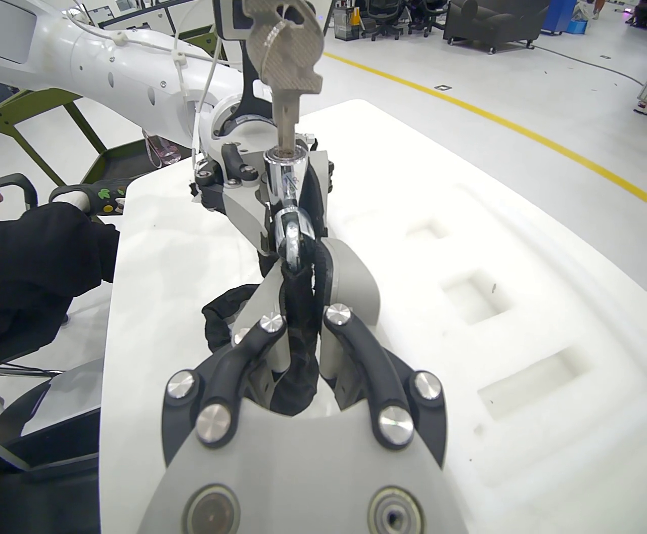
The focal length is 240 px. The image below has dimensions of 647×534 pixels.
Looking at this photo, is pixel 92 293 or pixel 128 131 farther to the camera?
pixel 128 131

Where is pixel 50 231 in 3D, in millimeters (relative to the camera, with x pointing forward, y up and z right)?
(461, 54, -542)

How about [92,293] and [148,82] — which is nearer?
[148,82]

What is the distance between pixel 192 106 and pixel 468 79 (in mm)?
2661

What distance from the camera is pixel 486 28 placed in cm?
216.8

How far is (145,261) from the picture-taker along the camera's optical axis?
376 mm

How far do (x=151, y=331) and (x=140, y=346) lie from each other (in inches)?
0.77

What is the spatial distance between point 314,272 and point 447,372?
16.7cm

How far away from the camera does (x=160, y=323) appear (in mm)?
306

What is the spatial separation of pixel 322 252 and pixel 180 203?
0.44 metres

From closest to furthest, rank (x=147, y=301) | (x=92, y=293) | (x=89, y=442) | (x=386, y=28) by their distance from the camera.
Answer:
(x=147, y=301)
(x=89, y=442)
(x=92, y=293)
(x=386, y=28)

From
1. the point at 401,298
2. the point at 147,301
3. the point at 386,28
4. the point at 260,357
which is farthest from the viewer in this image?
the point at 386,28

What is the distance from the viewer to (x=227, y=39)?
133 mm

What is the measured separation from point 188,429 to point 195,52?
0.35m

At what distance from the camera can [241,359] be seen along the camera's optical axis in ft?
0.24

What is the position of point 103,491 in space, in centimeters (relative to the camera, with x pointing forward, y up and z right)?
(20.3, -22.5, -20.3)

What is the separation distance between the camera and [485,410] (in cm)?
17.7

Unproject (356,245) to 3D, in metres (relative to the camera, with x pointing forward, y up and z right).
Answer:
(0.278, 0.014, 0.047)

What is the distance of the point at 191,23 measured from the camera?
1.24 m

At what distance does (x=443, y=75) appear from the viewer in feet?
6.84

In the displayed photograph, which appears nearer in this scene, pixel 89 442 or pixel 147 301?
pixel 147 301

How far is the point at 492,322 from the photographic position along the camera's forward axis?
213mm

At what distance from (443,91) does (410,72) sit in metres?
0.57
